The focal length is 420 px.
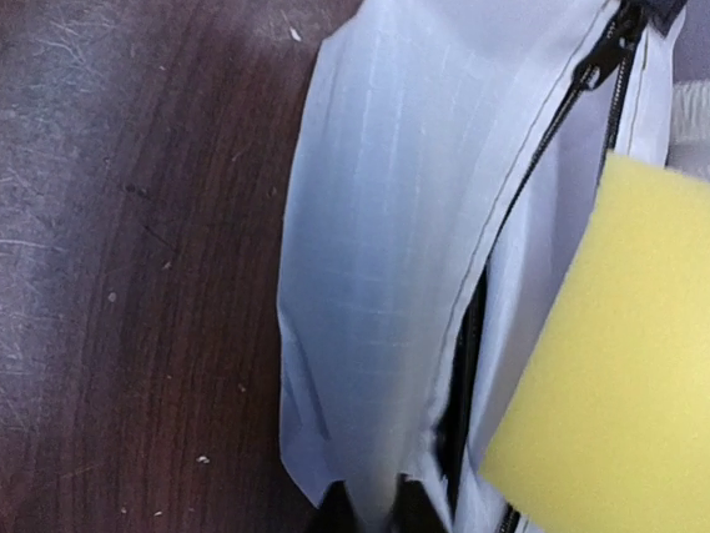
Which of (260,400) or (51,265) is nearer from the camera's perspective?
(51,265)

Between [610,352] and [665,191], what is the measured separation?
0.032m

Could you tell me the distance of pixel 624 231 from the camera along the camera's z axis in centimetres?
6.8

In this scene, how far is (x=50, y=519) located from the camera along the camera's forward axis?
0.334 feet

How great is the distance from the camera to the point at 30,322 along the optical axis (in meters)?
0.102

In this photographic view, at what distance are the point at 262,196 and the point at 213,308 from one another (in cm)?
3.9

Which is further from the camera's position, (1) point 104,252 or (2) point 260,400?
(2) point 260,400

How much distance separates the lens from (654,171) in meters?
0.064

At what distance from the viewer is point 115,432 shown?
0.374ft

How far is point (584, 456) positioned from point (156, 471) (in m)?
0.127

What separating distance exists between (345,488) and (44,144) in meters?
0.127

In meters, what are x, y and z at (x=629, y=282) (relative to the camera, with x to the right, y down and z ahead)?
(0.050, 0.003, 0.067)

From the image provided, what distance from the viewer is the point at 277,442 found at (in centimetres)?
13.8

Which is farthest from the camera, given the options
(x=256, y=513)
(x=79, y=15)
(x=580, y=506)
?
(x=256, y=513)

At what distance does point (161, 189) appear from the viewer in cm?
11.9

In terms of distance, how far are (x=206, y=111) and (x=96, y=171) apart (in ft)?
0.129

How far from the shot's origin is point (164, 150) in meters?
0.119

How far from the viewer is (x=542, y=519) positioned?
7.4cm

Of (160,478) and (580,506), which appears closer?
(580,506)

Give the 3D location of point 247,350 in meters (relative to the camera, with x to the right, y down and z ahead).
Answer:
(-0.035, 0.027, 0.133)

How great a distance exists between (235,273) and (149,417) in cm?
5.5

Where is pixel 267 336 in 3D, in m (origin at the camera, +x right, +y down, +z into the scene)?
(-0.029, 0.023, 0.136)

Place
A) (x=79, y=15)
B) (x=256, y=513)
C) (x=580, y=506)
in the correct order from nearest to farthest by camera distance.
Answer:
(x=580, y=506) → (x=79, y=15) → (x=256, y=513)
